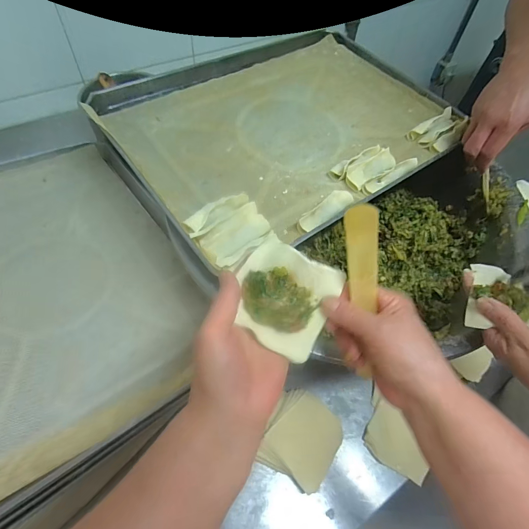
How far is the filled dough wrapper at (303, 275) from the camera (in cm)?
30.5
